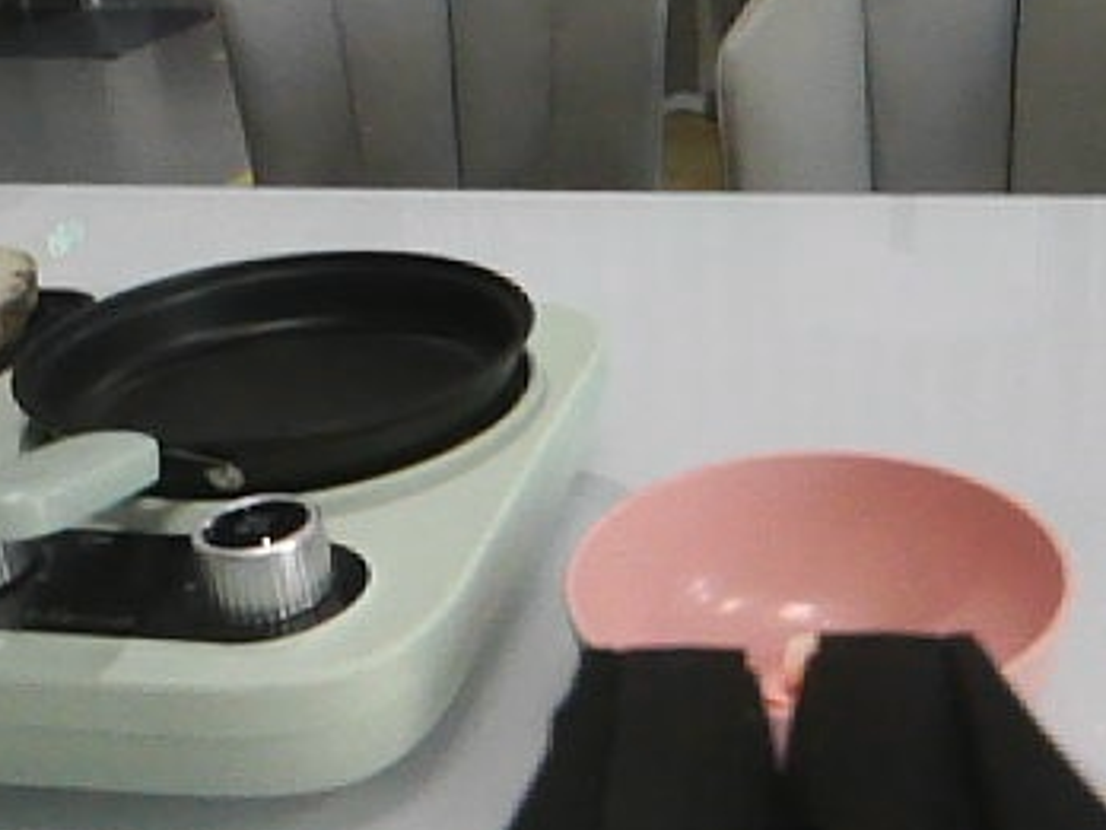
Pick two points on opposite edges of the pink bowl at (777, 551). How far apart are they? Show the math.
Real size ≈ 13.1 cm
Edges: (572, 615), (1061, 552)
Size in pixels = √((1061 − 572)² + (615 − 552)²) = 493 px
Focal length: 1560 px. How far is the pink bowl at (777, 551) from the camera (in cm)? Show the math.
Distance = focal length × real size / size in pixels = 1560 × 13.1 / 493 = 41.5 cm
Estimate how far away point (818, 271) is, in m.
0.796
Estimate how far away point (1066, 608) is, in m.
0.383
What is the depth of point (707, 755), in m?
0.100
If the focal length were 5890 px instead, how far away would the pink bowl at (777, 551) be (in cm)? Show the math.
Distance = focal length × real size / size in pixels = 5890 × 13.1 / 493 = 156.5 cm
